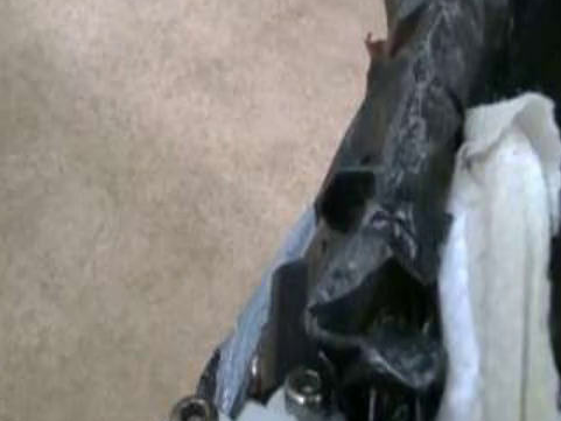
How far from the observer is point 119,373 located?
1.761 ft

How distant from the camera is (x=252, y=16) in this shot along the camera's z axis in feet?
3.360

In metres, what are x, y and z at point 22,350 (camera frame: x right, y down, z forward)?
(-0.231, 0.095, 0.524)

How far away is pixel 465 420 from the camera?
0.084 meters

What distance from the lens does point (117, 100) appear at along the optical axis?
77.4 cm

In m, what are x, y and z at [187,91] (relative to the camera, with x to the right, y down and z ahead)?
(-0.131, -0.127, 0.835)

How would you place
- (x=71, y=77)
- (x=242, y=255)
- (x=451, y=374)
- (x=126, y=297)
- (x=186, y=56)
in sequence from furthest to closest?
1. (x=186, y=56)
2. (x=71, y=77)
3. (x=242, y=255)
4. (x=126, y=297)
5. (x=451, y=374)

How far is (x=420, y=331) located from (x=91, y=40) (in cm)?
82.3

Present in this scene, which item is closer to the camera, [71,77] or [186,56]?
[71,77]

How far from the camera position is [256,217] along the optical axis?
0.719 meters

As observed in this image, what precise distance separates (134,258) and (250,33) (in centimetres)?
46.2

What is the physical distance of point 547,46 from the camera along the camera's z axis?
142 millimetres

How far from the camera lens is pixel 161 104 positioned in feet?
2.624

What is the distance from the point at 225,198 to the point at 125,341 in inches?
8.33

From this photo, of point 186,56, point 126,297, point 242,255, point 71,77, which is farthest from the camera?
point 186,56

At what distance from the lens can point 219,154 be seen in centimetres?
77.1

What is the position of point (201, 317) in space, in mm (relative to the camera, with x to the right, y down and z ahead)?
(-81, 84, 602)

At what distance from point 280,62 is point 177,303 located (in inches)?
17.83

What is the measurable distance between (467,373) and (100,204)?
2.019 feet

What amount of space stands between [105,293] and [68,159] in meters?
0.161

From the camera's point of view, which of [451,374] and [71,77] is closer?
[451,374]

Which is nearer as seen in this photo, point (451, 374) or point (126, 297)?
point (451, 374)

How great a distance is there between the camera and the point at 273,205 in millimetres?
742
